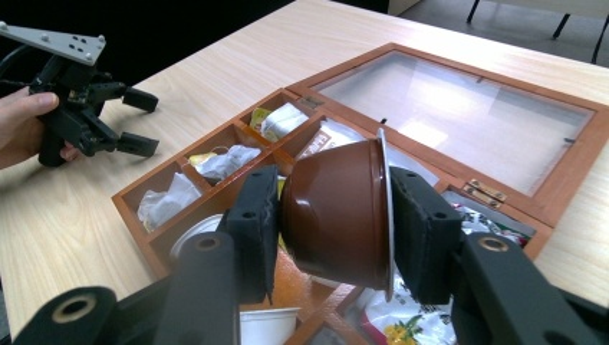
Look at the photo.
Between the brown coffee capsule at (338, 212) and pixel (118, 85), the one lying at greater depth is pixel (118, 85).
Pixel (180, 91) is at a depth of 47 cm.
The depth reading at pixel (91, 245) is 30 cm.
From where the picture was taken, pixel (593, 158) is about 24 cm away.
